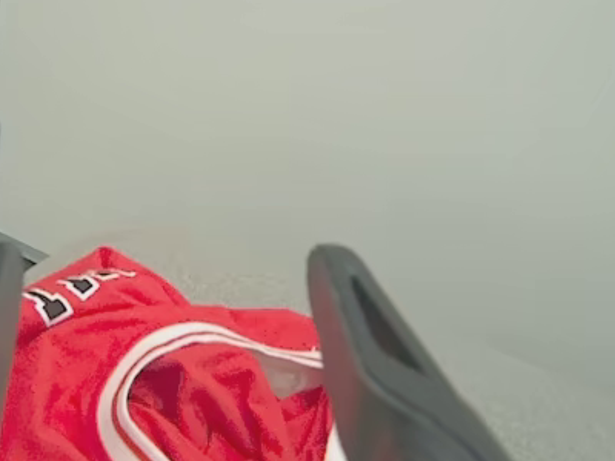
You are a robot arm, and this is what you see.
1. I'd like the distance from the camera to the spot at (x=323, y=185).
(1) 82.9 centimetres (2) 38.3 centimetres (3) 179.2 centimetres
(1)
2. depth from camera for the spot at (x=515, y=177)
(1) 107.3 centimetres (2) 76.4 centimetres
(2)
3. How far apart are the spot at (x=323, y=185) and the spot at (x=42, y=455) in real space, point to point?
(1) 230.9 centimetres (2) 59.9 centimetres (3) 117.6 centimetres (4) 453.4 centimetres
(2)
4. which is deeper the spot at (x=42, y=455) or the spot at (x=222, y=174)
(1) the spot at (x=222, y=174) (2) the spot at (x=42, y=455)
(1)
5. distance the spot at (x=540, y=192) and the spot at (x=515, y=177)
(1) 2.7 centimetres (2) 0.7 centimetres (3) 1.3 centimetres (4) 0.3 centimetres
(1)
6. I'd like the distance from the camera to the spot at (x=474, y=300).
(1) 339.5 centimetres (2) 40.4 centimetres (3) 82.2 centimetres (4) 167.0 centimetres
(3)
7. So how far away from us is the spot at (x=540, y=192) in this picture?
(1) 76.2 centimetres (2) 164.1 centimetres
(1)
